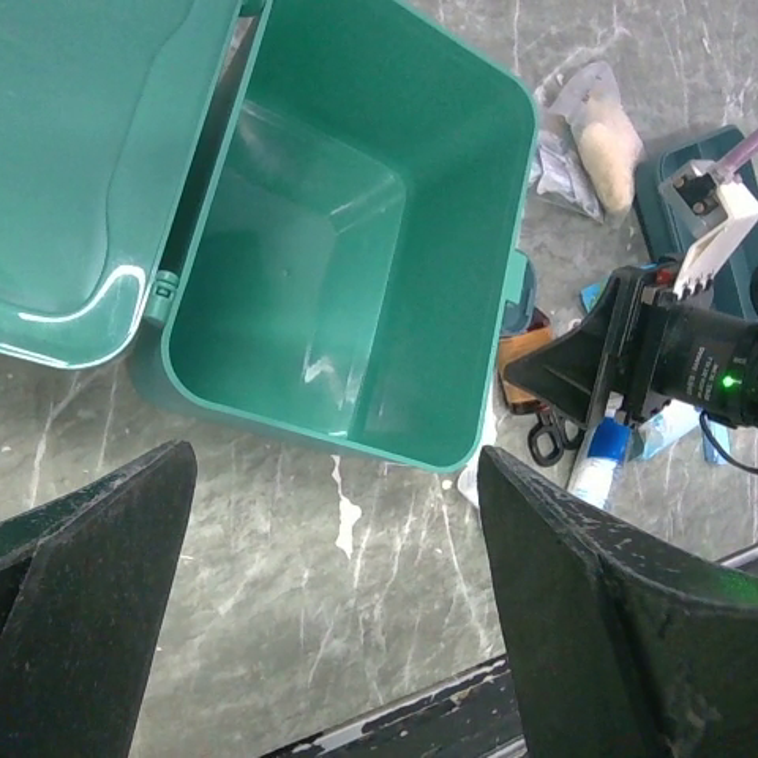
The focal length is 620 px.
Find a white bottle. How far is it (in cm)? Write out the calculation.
Location: (600, 457)
Edge pixels: (579, 453), (616, 468)
Size in the image = √((616 - 579)² + (468 - 453)²) = 40 px
Actual size ≈ 3.0 cm
Distance = focal length · actual size / size in the image = 620 · 3.0 / 40 = 46.5 cm
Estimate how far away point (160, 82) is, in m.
0.26
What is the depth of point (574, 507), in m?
0.10
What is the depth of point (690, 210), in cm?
33.9
